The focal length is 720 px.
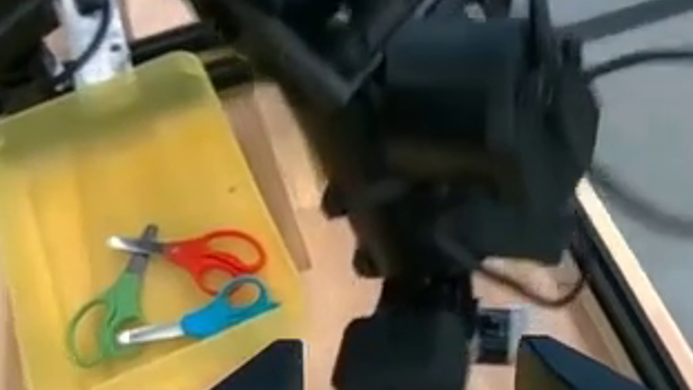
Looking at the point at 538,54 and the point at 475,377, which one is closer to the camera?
the point at 538,54

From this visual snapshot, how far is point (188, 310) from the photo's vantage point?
0.54 metres

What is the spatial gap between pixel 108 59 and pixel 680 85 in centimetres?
141.5

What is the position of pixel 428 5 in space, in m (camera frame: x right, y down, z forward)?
(0.032, -0.072, 0.285)

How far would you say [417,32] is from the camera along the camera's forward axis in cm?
26.8

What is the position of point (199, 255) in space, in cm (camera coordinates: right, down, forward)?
(-11.4, 4.7, 56.4)

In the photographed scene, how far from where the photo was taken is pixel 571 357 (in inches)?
3.85

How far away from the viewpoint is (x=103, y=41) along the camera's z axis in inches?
25.29

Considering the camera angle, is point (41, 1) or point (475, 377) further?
point (41, 1)

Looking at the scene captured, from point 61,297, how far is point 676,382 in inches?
17.71

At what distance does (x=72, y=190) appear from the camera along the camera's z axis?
2.032 ft

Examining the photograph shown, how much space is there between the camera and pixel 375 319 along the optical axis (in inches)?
13.31

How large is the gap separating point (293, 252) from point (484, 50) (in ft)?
1.12

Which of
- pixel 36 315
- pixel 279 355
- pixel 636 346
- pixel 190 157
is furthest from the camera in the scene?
pixel 190 157

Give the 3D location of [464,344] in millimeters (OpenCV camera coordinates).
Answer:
(53, 67, 322)

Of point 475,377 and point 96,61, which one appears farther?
point 96,61

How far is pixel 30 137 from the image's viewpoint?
61.0cm

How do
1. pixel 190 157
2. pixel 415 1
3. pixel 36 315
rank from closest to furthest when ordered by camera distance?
pixel 415 1, pixel 36 315, pixel 190 157

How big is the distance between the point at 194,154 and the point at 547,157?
415 mm

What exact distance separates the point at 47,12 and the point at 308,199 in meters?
0.24

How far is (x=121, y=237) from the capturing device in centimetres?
58.2

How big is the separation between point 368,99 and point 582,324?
0.991 feet

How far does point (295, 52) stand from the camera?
269 mm
